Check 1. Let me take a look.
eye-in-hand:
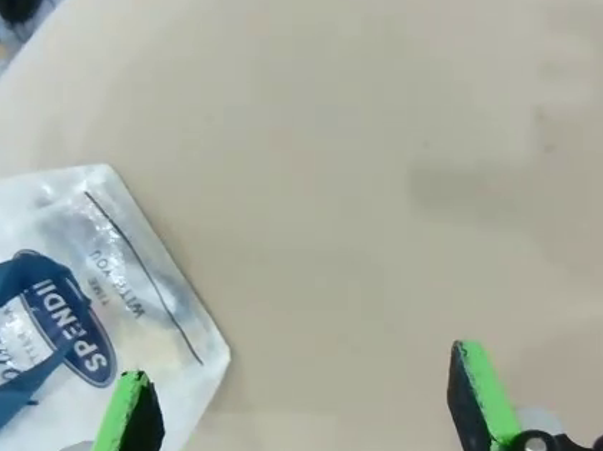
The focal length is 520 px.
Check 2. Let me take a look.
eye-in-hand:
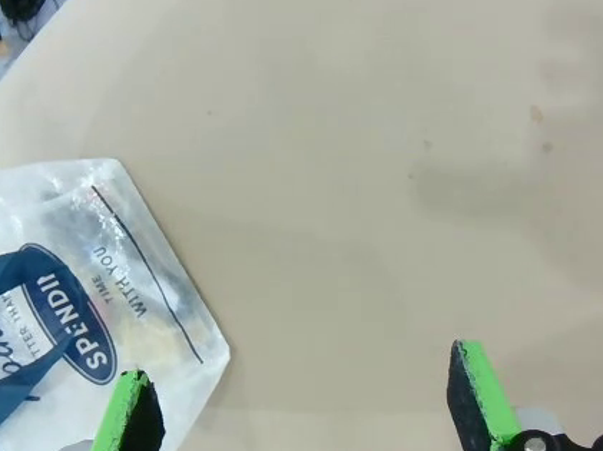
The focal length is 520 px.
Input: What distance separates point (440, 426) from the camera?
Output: 13.1 inches
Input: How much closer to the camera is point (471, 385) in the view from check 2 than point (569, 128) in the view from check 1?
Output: 5.9 inches
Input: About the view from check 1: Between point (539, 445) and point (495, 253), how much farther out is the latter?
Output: 8.4 inches
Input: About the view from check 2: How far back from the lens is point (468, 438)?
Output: 4.2 inches
